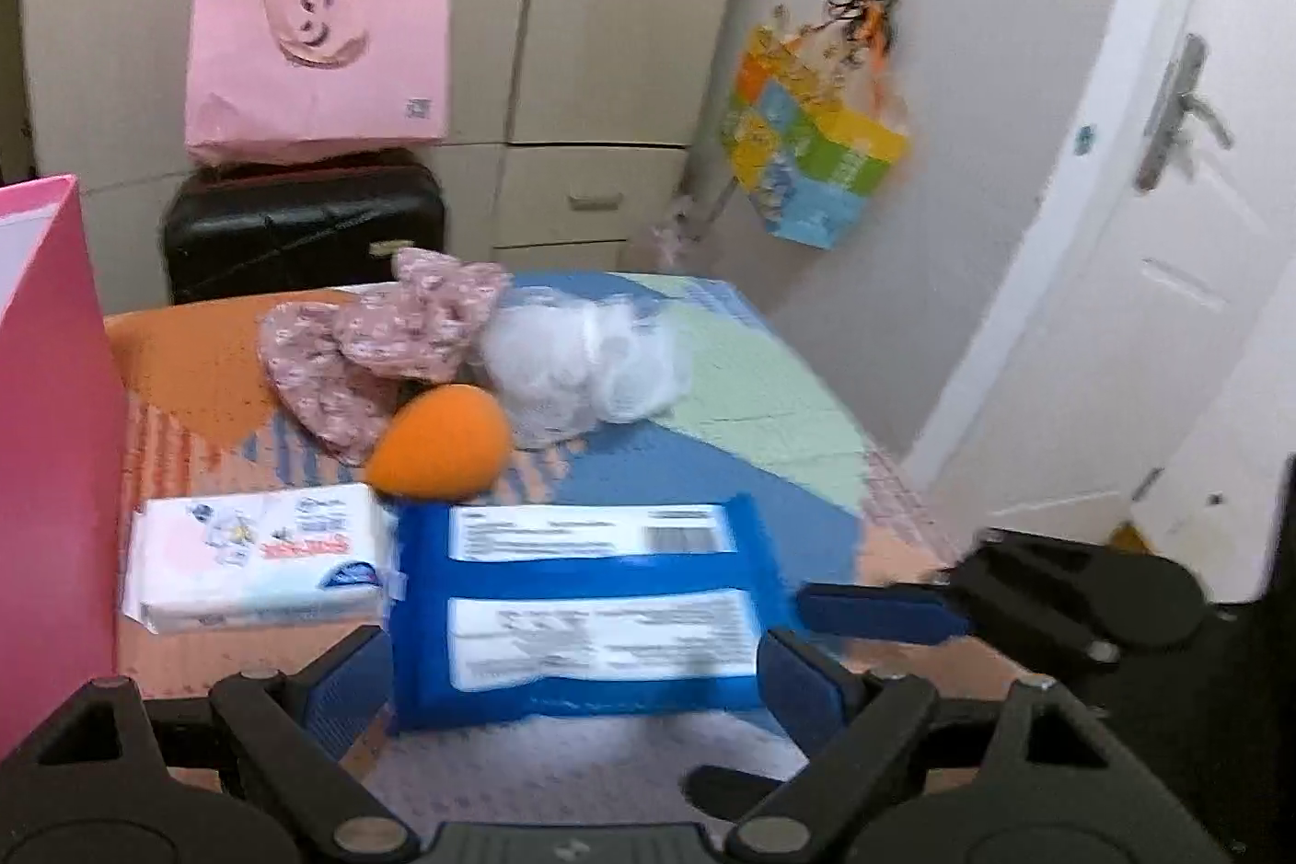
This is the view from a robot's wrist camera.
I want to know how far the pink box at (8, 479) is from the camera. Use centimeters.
About 11.6cm.
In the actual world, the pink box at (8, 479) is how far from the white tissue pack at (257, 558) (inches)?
About 3.4in.
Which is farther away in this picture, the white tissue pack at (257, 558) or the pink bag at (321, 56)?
The pink bag.
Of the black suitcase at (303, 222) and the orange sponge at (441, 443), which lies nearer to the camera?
The orange sponge.
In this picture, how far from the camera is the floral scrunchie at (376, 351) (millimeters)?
About 233mm.
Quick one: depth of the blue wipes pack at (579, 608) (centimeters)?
About 20.0cm.
